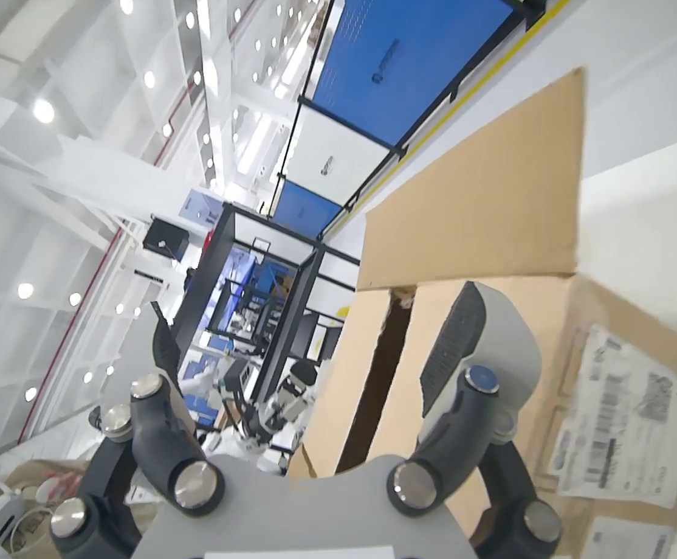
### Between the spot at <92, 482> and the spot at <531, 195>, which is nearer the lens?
the spot at <92, 482>

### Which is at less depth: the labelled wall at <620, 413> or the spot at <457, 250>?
the labelled wall at <620, 413>

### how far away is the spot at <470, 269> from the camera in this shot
about 20.3 centimetres

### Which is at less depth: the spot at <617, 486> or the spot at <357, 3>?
the spot at <617, 486>

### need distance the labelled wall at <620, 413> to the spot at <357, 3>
about 254.9 centimetres

